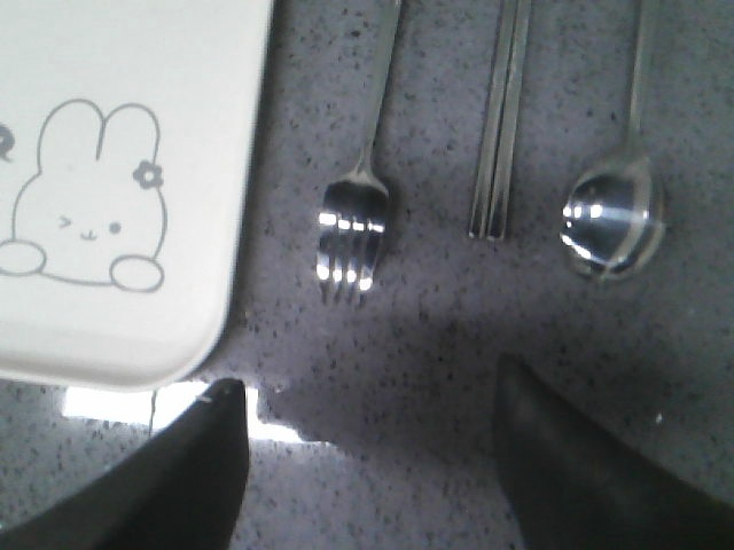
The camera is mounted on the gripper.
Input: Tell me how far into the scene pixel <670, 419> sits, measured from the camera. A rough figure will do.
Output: Looks like 21cm.
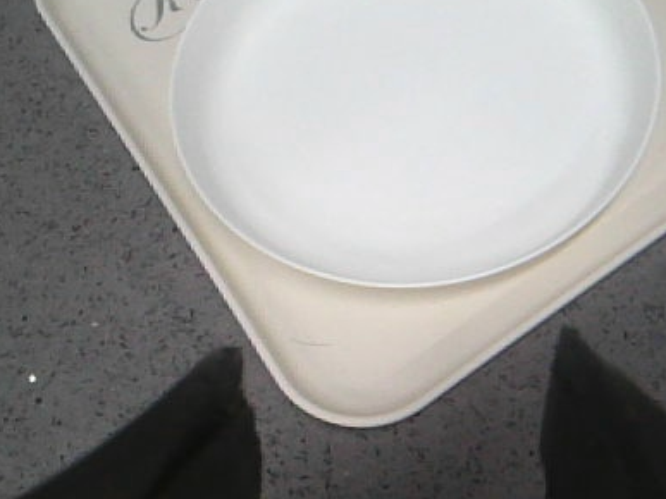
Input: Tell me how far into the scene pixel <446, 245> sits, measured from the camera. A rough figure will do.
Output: Looks like 30cm.
